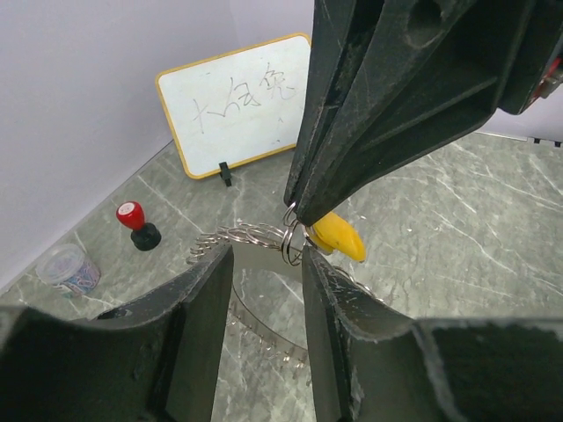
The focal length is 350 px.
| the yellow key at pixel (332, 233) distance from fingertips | 23 millimetres. |
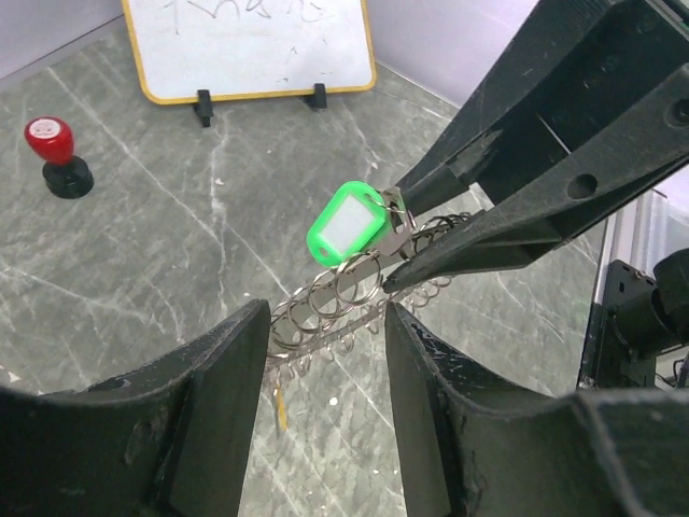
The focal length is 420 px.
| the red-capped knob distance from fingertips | 355 millimetres. |
